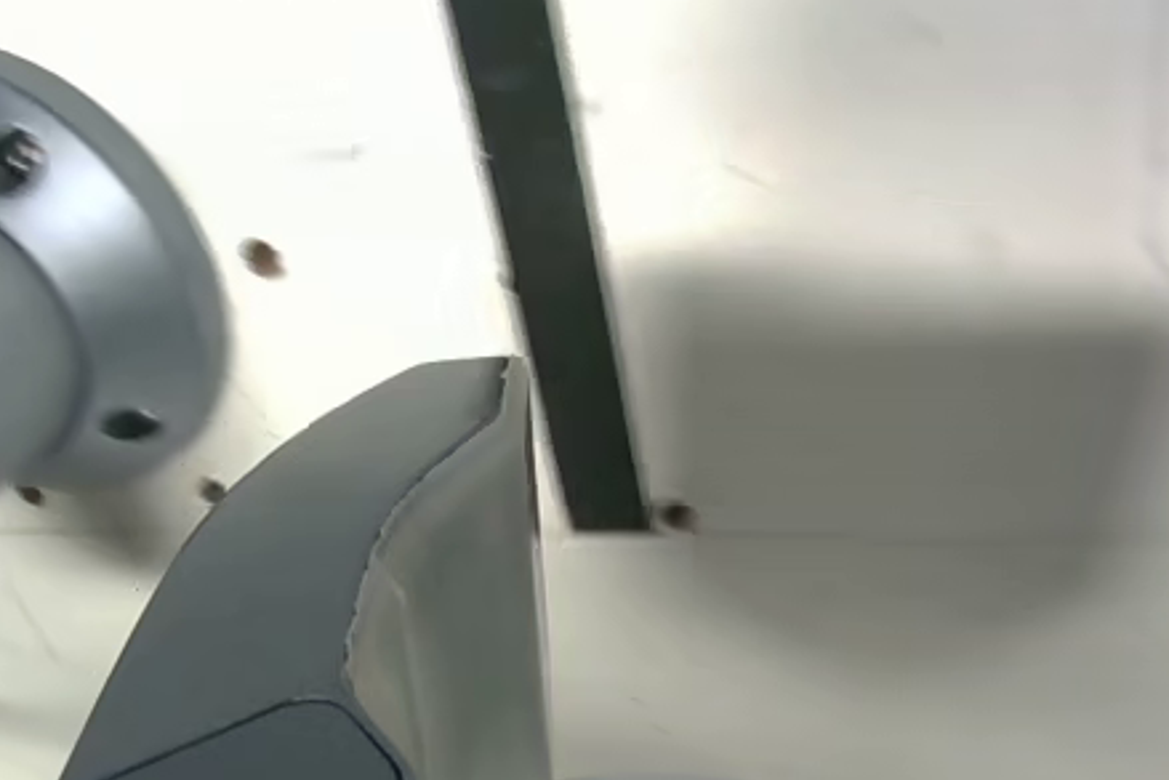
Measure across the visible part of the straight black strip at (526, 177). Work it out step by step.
Physical span ≈ 1.9 cm
Edge pixels: (492, 186), (588, 163)
Apparent span = sqrt((588 - 492)^2 + (186 - 163)^2) = 99 px
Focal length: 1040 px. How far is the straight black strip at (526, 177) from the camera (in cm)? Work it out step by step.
Depth = focal length * physical span / apparent span = 1040 * 1.9 / 99 = 20.0 cm
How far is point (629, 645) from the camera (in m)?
0.255
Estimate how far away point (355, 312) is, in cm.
22.0
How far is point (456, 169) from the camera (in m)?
0.196
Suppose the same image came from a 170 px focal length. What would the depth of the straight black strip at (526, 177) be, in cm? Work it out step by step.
Depth = focal length * physical span / apparent span = 170 * 1.9 / 99 = 3.3 cm
